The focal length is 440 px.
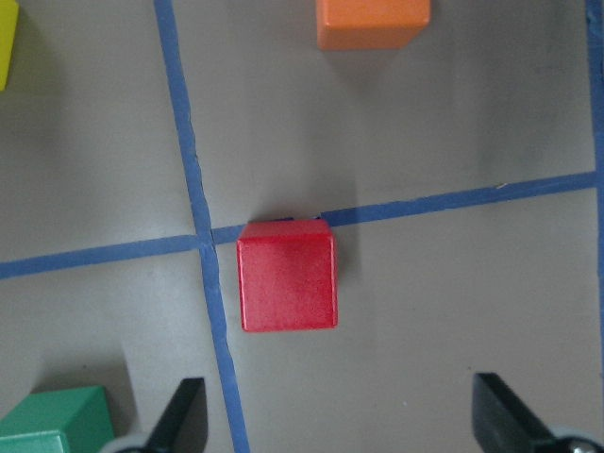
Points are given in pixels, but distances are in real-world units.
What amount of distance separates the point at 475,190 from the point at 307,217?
10.2cm

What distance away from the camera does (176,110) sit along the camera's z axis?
25.0 cm

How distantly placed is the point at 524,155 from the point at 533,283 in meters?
0.080

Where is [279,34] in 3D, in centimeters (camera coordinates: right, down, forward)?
(-1.6, -10.6, 24.5)

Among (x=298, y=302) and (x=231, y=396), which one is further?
(x=231, y=396)

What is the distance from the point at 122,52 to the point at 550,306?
0.981 feet

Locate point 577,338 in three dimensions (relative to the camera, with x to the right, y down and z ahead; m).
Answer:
(0.174, 0.074, 0.280)

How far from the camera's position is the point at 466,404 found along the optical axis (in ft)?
0.933

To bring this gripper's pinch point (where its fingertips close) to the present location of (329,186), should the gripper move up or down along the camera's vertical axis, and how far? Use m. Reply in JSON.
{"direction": "up", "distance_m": 0.082}

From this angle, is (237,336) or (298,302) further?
(237,336)

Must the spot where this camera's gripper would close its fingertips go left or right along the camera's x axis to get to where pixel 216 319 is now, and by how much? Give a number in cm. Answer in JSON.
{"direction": "left", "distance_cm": 6.7}

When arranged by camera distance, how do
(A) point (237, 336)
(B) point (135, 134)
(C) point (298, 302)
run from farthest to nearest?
(A) point (237, 336) → (B) point (135, 134) → (C) point (298, 302)

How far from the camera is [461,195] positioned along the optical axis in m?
0.263

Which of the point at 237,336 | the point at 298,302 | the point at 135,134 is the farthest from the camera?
the point at 237,336

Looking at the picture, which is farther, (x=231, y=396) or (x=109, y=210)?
(x=231, y=396)

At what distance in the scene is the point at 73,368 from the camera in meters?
0.272

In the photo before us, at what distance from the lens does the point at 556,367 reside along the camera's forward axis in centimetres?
28.2

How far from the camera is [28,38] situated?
241 mm

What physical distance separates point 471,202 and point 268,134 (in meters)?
0.128

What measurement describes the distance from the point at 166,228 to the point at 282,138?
0.088 meters

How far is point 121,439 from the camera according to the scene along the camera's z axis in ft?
0.917

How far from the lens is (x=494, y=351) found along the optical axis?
0.279 metres

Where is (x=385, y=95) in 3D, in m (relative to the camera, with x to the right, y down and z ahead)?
(0.045, -0.074, 0.252)

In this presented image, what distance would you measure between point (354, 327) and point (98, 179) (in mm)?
177

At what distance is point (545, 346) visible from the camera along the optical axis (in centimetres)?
28.0

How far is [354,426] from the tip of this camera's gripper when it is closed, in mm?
145

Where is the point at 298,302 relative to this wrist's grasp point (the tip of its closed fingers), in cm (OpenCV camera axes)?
(-1.5, -2.0, 5.9)
